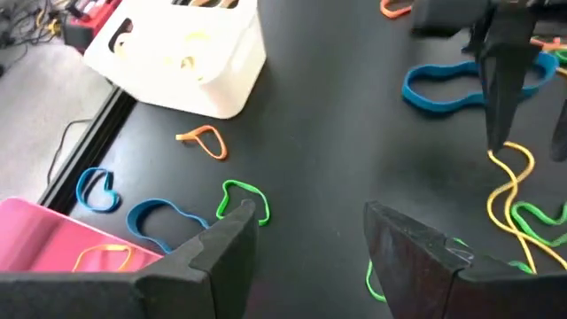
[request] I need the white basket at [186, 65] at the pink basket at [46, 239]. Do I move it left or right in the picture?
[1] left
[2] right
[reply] [1]
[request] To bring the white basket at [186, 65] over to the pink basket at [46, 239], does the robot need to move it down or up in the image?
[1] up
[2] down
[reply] [2]
